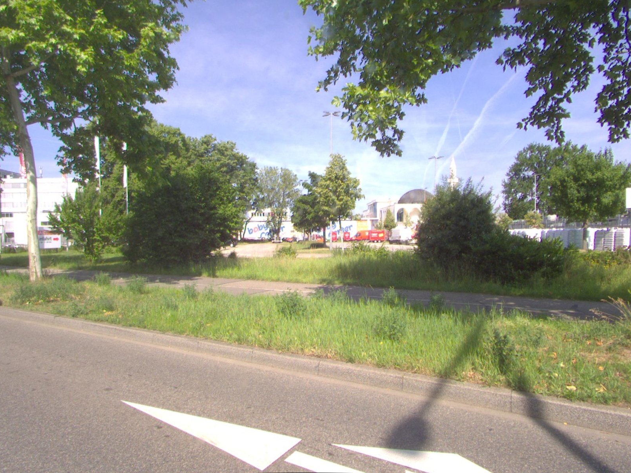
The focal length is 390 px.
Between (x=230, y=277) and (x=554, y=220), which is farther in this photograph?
(x=554, y=220)

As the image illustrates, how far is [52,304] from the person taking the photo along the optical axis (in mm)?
8628

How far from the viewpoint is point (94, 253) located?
2433 cm

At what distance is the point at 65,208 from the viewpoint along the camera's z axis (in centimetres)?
2334

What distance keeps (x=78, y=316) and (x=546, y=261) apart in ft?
40.1

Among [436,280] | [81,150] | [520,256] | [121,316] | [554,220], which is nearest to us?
[121,316]

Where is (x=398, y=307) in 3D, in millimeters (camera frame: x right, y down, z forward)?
(1476, 1225, 6965)

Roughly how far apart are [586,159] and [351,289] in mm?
25591

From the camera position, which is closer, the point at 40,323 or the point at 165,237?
the point at 40,323

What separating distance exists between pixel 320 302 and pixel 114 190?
59.1m

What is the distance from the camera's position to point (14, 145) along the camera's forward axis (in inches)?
872

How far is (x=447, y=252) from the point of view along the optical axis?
1308cm

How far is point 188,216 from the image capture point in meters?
18.4

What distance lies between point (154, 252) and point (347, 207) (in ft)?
36.6

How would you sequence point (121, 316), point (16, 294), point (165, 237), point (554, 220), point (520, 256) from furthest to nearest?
point (554, 220) → point (165, 237) → point (520, 256) → point (16, 294) → point (121, 316)

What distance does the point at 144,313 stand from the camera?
7.38 m

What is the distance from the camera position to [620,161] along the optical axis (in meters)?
29.1

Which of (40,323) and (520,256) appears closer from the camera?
(40,323)

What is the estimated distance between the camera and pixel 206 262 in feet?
59.8

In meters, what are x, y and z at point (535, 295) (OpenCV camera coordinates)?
(5.78, 1.50, 10.39)

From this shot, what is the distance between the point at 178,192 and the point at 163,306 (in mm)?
11219

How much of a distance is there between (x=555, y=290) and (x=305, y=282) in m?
7.56

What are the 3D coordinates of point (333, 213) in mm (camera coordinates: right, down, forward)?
(1011, -1306, 23111)
